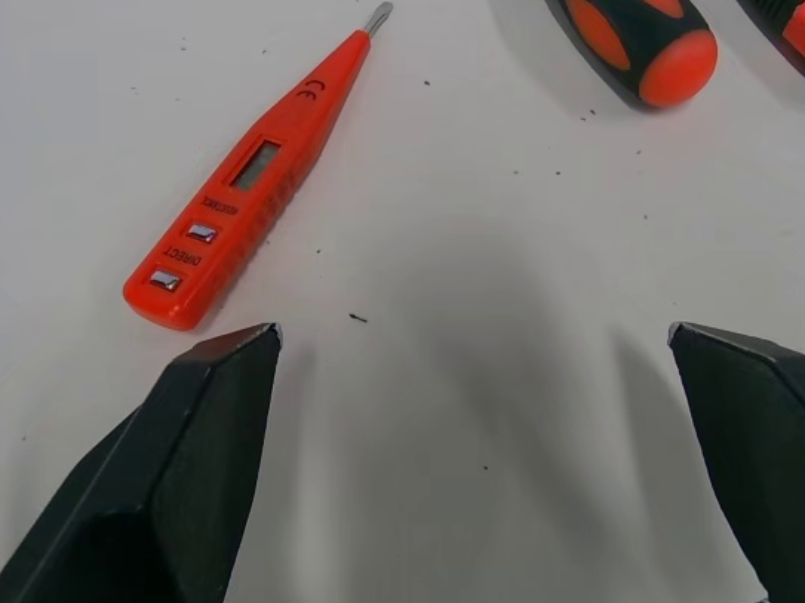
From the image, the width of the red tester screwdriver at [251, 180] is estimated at 18 mm.
